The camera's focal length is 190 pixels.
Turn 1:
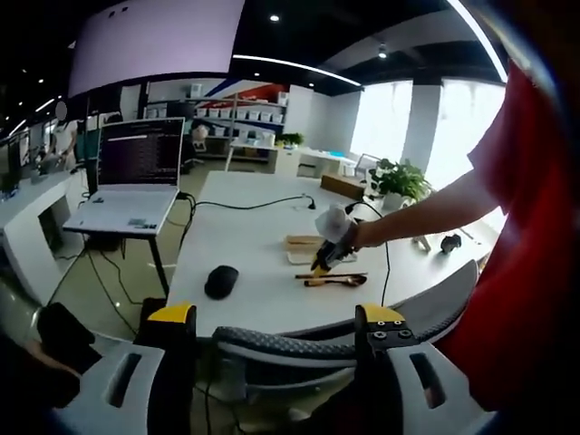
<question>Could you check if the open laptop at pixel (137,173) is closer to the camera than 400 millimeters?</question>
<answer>No.</answer>
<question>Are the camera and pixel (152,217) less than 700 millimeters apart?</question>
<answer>Yes.</answer>
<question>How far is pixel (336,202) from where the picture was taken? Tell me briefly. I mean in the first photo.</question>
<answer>Around 1077 millimeters.</answer>
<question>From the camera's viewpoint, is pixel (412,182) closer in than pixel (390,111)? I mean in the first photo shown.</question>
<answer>Yes.</answer>
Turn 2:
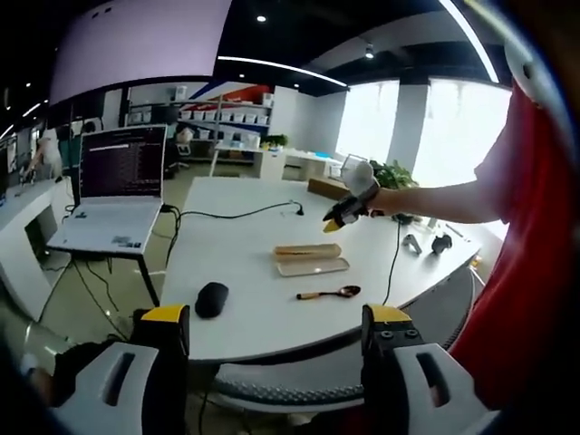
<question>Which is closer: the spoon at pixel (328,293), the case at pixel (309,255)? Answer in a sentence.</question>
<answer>The spoon is nearer the lens.</answer>
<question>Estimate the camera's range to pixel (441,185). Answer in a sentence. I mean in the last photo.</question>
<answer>It's roughly 1968 millimeters from the lens.</answer>
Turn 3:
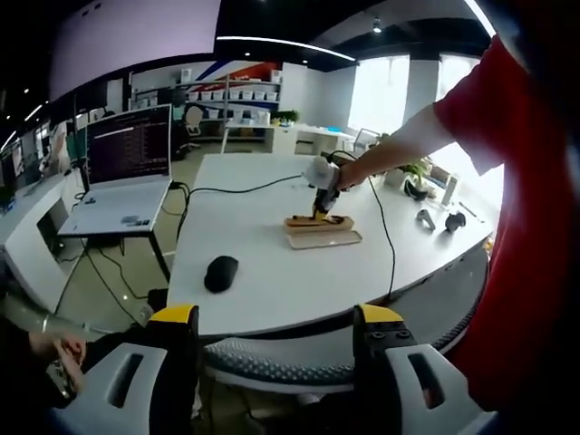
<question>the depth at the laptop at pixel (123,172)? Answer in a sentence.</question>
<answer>The camera is 451 millimeters from the laptop at pixel (123,172).</answer>
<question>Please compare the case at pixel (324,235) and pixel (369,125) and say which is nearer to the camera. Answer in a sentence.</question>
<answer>The case at pixel (324,235) is nearer the lens.</answer>
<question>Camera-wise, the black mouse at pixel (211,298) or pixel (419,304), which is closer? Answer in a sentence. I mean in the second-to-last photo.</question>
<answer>The nearer one is the black mouse at pixel (211,298).</answer>
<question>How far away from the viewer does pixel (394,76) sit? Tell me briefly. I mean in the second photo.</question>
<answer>Approximately 2335 millimeters.</answer>
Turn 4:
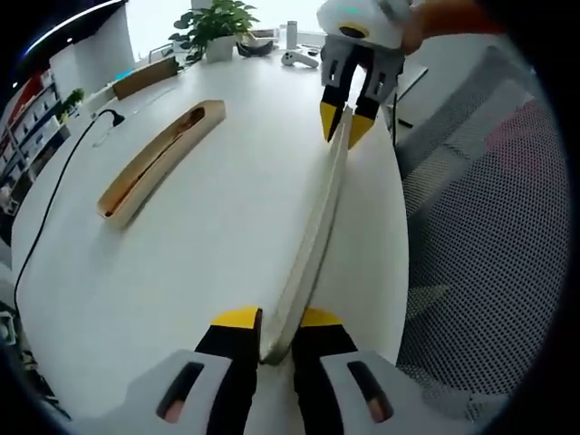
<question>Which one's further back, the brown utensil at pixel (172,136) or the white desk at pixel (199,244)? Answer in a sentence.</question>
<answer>The farther one is the brown utensil.</answer>
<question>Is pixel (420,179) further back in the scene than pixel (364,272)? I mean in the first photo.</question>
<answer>Yes.</answer>
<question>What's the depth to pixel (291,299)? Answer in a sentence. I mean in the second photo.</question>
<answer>It's 442 millimeters away.</answer>
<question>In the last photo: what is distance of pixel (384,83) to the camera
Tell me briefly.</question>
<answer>Looks like 138 millimeters.</answer>
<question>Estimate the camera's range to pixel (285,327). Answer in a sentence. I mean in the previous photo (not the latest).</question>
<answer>The camera is 329 millimeters from pixel (285,327).</answer>
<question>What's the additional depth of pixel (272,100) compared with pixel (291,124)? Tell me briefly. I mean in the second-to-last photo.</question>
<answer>Around 1420 millimeters, I think.</answer>
